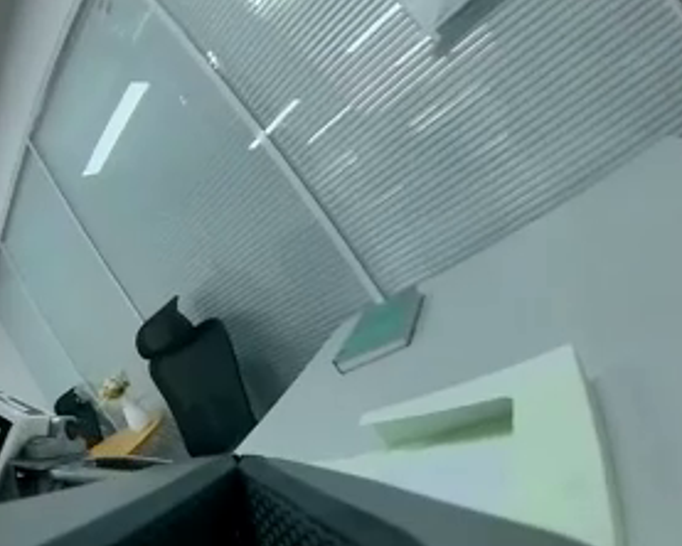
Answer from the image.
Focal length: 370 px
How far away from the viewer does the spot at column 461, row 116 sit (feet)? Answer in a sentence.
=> The depth is 3.0 ft.
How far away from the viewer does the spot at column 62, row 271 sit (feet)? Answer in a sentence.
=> The depth is 6.0 ft.
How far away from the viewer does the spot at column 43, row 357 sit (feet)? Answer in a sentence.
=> The depth is 8.0 ft.
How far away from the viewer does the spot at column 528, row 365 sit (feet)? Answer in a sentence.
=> The depth is 1.1 ft.
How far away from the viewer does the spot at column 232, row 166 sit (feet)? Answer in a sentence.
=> The depth is 3.9 ft.
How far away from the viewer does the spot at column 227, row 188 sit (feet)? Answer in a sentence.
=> The depth is 4.0 ft.
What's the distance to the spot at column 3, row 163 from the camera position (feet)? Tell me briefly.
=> 5.6 ft or so.
